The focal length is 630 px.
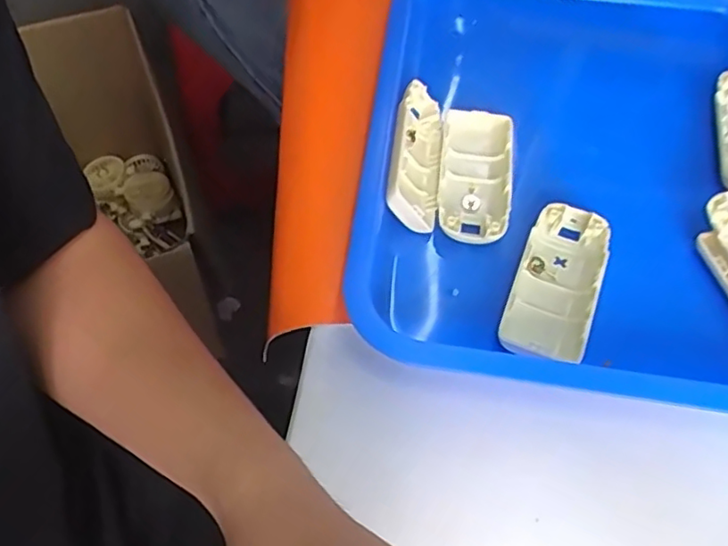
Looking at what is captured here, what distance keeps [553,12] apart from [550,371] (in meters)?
0.383

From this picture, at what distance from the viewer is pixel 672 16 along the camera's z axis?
0.548 meters

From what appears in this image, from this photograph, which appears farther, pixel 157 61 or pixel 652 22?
pixel 157 61

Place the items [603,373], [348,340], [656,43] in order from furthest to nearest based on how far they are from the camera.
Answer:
[656,43] > [348,340] > [603,373]

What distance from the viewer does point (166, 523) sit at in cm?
42.5

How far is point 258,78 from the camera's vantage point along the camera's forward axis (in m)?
0.778

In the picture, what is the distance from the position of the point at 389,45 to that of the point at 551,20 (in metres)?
0.215

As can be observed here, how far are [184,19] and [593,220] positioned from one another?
26.10 inches

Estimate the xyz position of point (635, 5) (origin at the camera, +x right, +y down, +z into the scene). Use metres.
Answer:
(0.213, -0.211, 0.522)

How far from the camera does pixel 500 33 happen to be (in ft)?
2.130

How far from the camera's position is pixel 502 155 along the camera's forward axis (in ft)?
1.422

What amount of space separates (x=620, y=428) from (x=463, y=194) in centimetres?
17.2

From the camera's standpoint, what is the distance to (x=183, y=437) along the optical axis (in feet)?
0.878

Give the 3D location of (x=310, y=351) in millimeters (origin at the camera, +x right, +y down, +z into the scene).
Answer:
(-31, 46, 360)

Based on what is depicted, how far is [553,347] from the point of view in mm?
351

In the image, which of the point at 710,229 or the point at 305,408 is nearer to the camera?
the point at 305,408

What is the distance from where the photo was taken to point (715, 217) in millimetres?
391

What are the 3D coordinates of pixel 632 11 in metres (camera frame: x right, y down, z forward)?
(0.215, -0.211, 0.531)

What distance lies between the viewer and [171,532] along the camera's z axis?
0.428 meters

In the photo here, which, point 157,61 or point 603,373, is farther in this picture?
point 157,61

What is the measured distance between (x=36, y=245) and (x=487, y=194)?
274mm

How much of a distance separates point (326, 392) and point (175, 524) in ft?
0.577

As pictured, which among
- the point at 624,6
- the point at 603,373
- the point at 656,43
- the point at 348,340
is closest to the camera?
the point at 603,373
